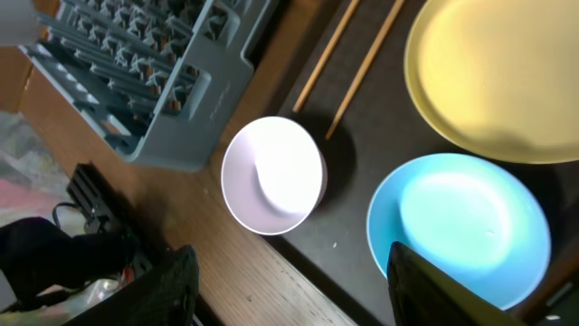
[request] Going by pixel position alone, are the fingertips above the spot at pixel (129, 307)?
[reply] Yes
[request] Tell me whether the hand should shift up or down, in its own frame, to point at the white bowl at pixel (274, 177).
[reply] Down
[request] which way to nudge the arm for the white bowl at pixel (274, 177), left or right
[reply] Left
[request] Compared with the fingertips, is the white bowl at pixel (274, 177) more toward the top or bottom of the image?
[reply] Top
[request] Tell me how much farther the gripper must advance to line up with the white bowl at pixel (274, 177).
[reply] 23 centimeters
